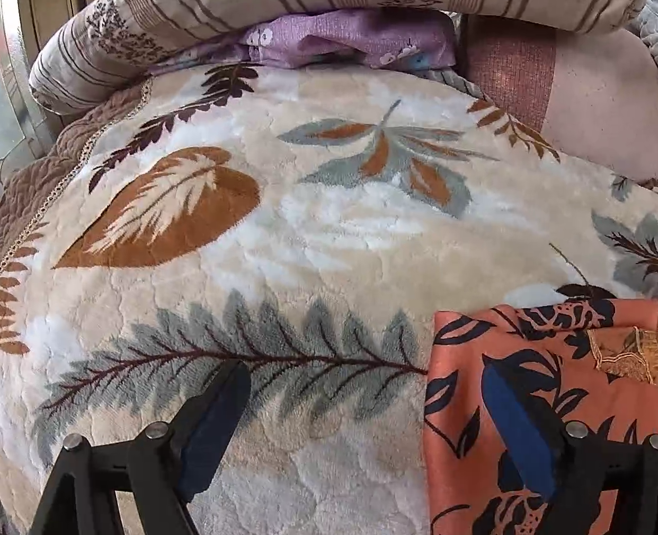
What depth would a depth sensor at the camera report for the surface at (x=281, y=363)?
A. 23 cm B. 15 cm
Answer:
B.
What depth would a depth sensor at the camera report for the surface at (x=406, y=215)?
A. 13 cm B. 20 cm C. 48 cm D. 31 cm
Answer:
B.
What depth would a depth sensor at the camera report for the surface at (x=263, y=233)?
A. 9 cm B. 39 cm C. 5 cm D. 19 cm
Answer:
D.
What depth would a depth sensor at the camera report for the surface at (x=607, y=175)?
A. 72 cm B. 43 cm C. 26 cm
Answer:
C.
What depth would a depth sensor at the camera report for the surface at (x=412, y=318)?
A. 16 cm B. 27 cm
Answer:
A.
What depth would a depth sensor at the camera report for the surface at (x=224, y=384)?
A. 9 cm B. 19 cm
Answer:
A.
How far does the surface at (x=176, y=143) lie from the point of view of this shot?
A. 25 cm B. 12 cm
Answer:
A.
